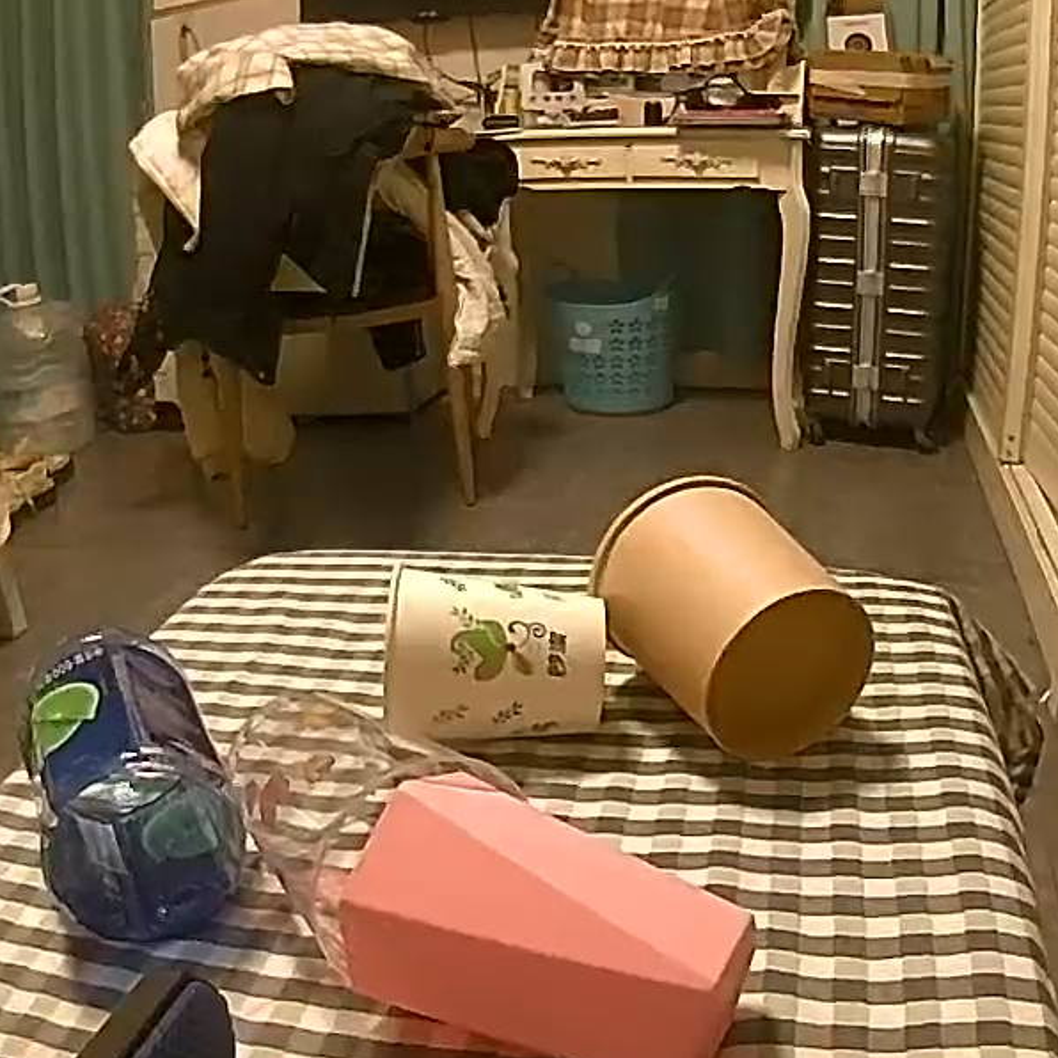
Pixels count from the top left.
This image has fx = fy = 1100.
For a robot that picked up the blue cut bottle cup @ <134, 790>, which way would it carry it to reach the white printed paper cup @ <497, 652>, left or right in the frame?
right
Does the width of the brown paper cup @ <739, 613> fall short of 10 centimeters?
yes
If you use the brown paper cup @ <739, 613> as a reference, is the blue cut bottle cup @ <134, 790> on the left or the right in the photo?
left
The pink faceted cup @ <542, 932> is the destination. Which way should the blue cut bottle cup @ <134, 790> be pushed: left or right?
right
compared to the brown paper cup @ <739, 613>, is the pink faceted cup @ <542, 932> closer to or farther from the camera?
closer
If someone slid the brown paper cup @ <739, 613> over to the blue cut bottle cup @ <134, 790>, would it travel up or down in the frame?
down
